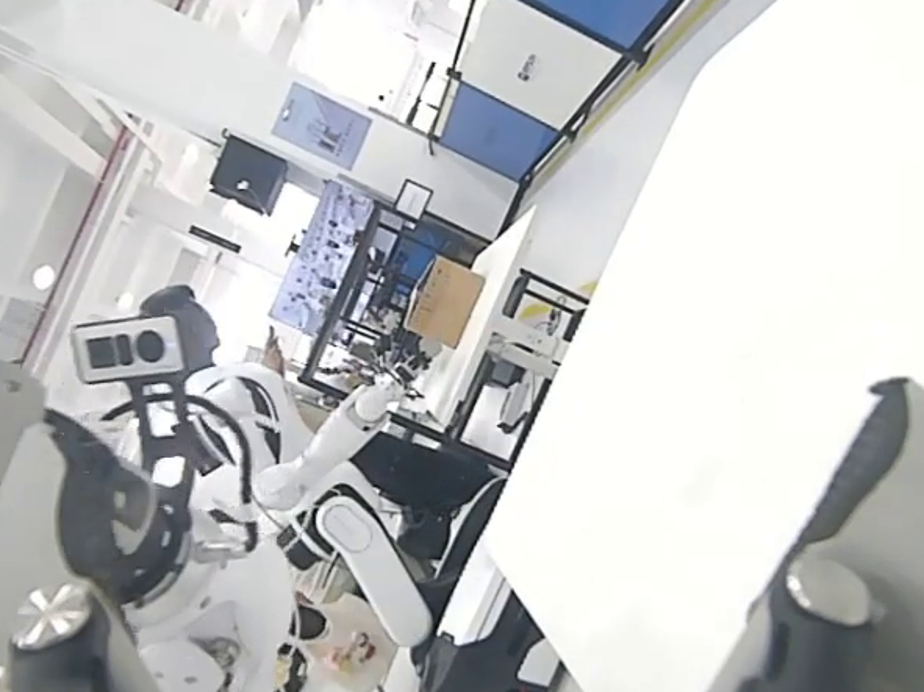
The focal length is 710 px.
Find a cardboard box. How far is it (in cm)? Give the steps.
Pixel: (443, 303)
Opposite edges: (428, 339), (460, 264)
Size in pixels = sqrt((460 - 428)^2 + (339 - 264)^2) = 82 px
True size ≈ 22.4 cm
Depth = focal length * true size / size in pixels = 710 * 22.4 / 82 = 194.0 cm
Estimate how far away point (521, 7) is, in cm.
352.8
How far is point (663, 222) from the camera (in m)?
0.662
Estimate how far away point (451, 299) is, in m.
1.958
